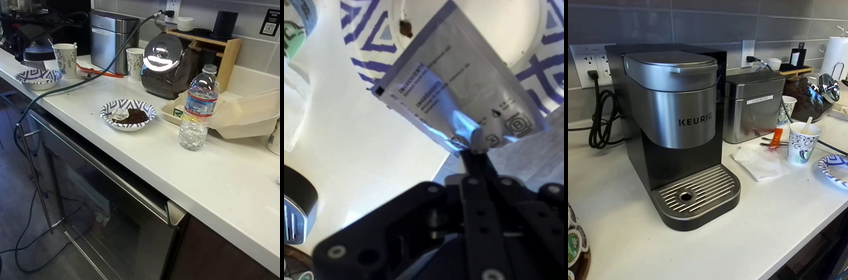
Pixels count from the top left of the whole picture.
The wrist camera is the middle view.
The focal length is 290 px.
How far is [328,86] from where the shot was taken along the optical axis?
26.4 cm

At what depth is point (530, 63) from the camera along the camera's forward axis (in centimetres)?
19.8

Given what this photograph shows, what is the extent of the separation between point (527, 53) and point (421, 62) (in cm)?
9.7

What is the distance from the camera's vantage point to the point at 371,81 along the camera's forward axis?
20.8 cm

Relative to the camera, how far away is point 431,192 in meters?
0.117

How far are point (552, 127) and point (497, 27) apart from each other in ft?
4.032

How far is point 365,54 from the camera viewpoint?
19.9 cm

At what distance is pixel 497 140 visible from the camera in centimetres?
15.6

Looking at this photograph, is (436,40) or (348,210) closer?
(436,40)

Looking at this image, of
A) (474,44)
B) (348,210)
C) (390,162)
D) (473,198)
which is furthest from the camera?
(348,210)

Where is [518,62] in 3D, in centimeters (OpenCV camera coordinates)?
(6.8, -5.5, 20.6)

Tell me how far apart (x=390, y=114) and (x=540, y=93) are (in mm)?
135

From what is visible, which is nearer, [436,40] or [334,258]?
[334,258]

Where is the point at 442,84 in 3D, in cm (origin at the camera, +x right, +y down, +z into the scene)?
(0.9, -2.8, 14.4)

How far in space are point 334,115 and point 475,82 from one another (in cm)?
18.8

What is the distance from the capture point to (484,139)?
157 millimetres

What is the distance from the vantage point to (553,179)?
4.980 ft
